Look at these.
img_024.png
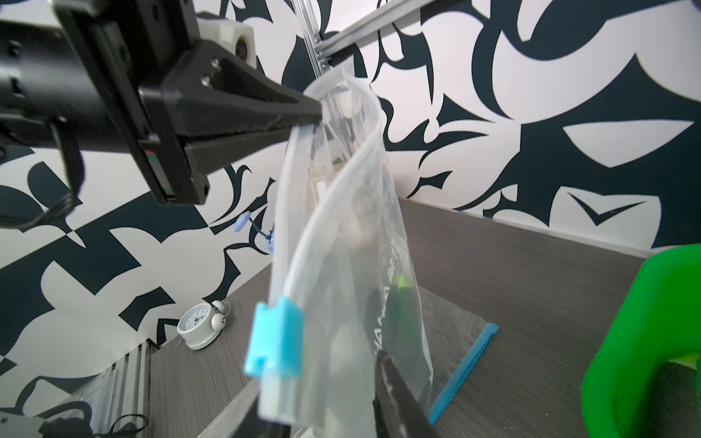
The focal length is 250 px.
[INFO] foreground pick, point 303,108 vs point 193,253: point 303,108
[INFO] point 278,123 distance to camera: 13.4cm
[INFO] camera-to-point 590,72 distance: 33.0cm
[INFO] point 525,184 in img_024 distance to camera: 46.7cm
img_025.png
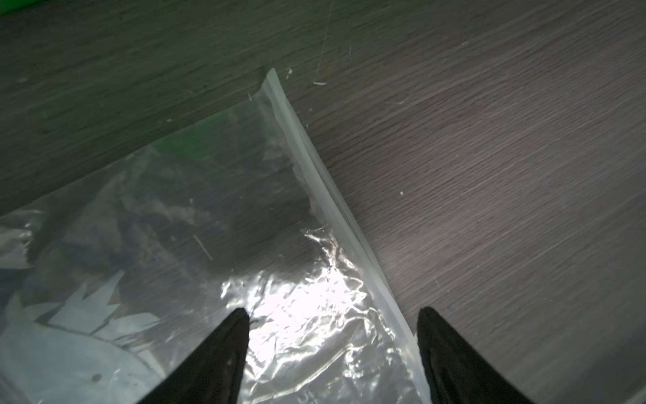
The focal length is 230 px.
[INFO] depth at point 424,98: 14.1cm
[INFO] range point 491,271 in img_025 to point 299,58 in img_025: 18.2cm
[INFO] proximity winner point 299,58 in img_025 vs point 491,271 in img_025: point 299,58 in img_025
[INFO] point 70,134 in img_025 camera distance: 10.8cm
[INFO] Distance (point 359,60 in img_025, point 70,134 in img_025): 15.2cm
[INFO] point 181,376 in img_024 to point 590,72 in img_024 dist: 82.1cm
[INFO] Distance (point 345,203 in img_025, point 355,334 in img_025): 7.9cm
